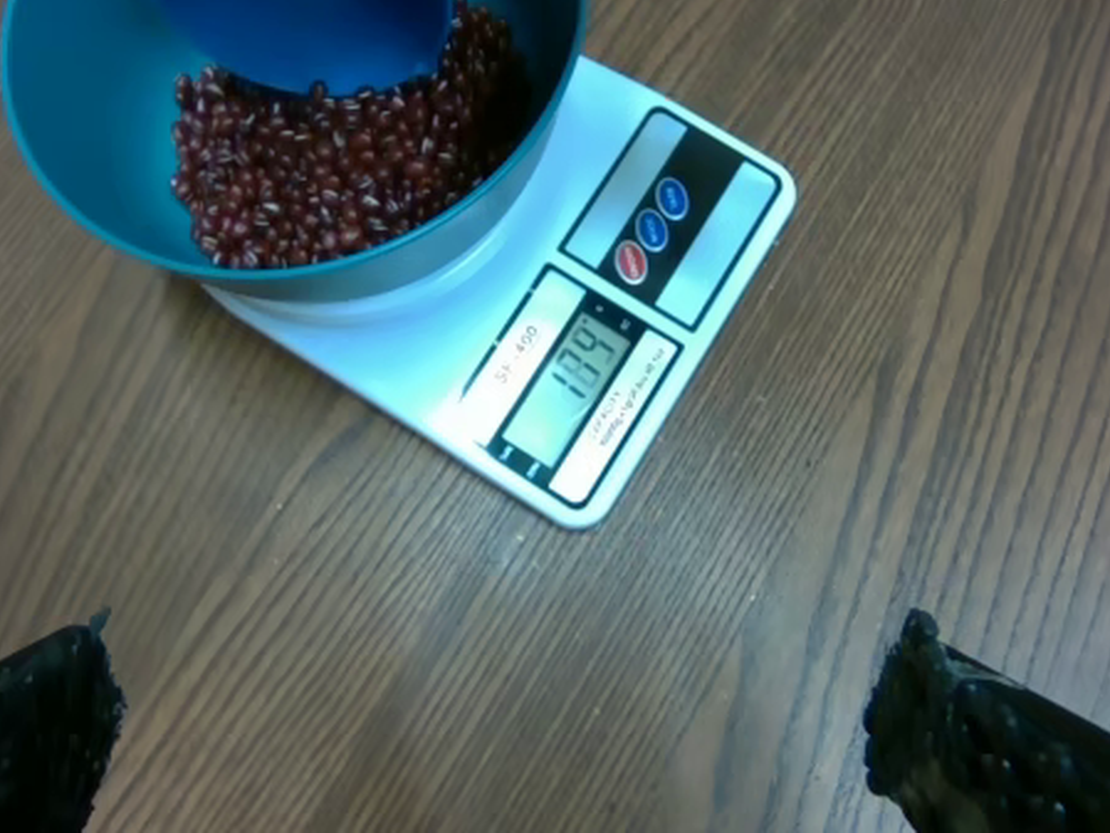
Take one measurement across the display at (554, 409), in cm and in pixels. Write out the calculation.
Actual size ≈ 5.1 cm
Edge pixels: (527, 454), (604, 328)
Apparent size = √((604 − 527)² + (454 − 328)²) = 148 px
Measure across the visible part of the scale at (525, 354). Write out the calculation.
Actual size ≈ 15.2 cm
Edge pixels: (397, 419), (612, 70)
Apparent size = √((612 − 397)² + (419 − 70)²) = 410 px
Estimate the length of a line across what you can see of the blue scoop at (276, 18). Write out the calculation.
Actual size ≈ 8.7 cm
Edge pixels: (166, 18), (448, 18)
Apparent size = 448 − 166 = 282 px
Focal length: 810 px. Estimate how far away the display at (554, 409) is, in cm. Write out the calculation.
Depth = focal length × actual size ÷ apparent size = 810 × 5.1 ÷ 148 = 27.9 cm
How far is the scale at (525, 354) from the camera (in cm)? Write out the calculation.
Depth = focal length × actual size ÷ apparent size = 810 × 15.2 ÷ 410 = 30.0 cm
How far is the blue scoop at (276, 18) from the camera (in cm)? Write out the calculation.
Depth = focal length × actual size ÷ apparent size = 810 × 8.7 ÷ 282 = 25.0 cm
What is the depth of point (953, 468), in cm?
27.2
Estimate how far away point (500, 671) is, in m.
0.268
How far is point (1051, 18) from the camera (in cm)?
31.2
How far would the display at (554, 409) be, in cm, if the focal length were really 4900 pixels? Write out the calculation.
Depth = focal length × actual size ÷ apparent size = 4900 × 5.1 ÷ 148 = 168.9 cm
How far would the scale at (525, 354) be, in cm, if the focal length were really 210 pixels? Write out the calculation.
Depth = focal length × actual size ÷ apparent size = 210 × 15.2 ÷ 410 = 7.8 cm
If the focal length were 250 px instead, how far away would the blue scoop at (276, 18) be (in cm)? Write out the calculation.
Depth = focal length × actual size ÷ apparent size = 250 × 8.7 ÷ 282 = 7.7 cm
